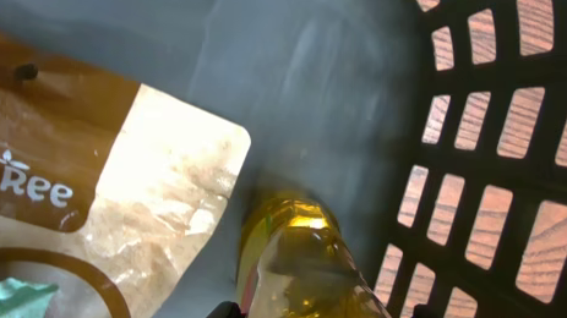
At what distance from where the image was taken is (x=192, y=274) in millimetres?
181

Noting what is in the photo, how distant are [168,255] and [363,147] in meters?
0.097

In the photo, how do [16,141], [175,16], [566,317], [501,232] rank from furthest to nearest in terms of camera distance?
[175,16] > [16,141] > [501,232] > [566,317]

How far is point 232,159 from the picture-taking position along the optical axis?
0.512ft

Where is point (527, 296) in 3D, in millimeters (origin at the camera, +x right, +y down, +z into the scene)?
(67, 38, 101)

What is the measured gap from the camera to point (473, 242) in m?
0.126

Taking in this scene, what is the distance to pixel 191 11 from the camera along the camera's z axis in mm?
171

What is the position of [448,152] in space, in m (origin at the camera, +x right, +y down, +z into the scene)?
(0.064, -0.003, 0.149)

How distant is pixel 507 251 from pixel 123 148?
0.132 meters

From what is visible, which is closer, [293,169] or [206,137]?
[206,137]

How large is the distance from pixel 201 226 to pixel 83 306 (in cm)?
5.3

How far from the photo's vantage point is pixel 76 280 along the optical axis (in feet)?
0.506

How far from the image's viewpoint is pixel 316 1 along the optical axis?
0.175m

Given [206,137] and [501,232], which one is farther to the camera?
[206,137]

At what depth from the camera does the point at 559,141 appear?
0.341 feet

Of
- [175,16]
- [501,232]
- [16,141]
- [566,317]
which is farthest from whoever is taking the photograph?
[175,16]

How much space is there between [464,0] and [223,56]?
97 mm

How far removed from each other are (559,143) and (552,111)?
0.010 metres

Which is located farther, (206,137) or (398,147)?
(398,147)

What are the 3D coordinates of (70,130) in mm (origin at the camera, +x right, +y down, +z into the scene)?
(-72, -9, 143)

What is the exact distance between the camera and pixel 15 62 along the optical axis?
0.475ft

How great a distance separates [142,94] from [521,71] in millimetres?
128

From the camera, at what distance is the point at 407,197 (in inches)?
6.67
